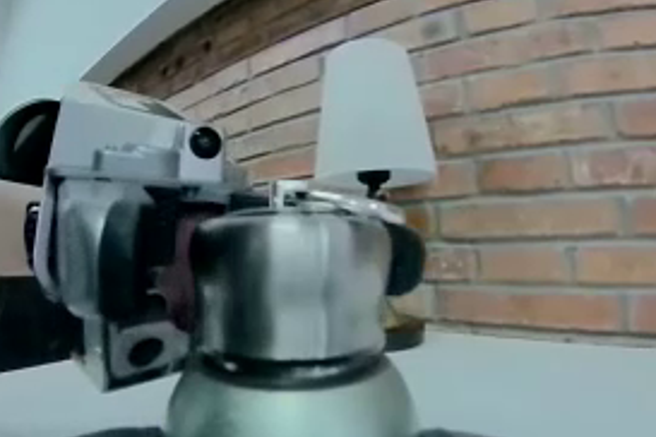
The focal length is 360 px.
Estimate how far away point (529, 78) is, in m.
0.407
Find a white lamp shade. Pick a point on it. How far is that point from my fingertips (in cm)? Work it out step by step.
Where the fingertips would meet: at (262, 423), depth ≈ 10.7 cm
White lamp shade: at (371, 109), depth ≈ 40.2 cm
Ahead = object depth - fingertip depth = 40.2 - 10.7 = 29.5 cm
Right of the fingertips ≈ 10.8 cm
Down from the fingertips ≈ -22.2 cm
Total distance = sqrt(ahead^2 + right^2 + down^2) = sqrt(29.5^2 + 10.8^2 + (-22.2)^2) = 38.5 cm
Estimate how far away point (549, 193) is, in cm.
40.5
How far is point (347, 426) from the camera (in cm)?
7.1
